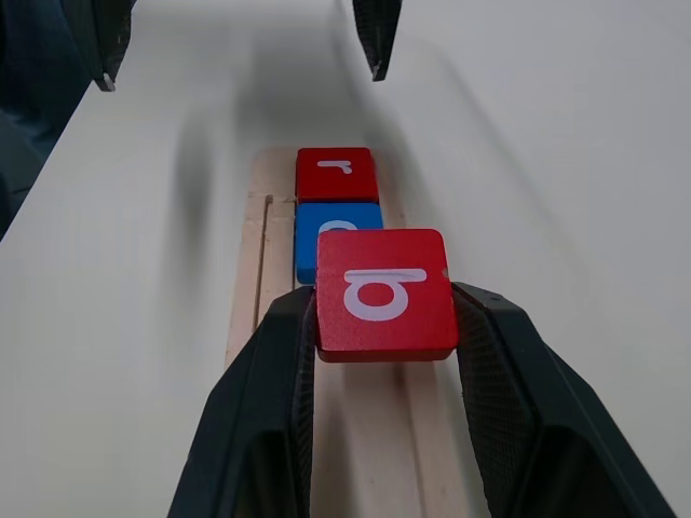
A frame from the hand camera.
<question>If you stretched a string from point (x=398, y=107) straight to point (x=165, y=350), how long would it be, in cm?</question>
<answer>16.3 cm</answer>
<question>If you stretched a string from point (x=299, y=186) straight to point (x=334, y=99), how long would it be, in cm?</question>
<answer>8.2 cm</answer>
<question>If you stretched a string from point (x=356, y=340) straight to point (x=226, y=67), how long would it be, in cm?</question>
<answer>20.2 cm</answer>
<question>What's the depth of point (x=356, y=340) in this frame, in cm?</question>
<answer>9.0 cm</answer>
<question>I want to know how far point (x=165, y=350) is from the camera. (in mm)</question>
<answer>132 mm</answer>
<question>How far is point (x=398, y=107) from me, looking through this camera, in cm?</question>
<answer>22.1 cm</answer>
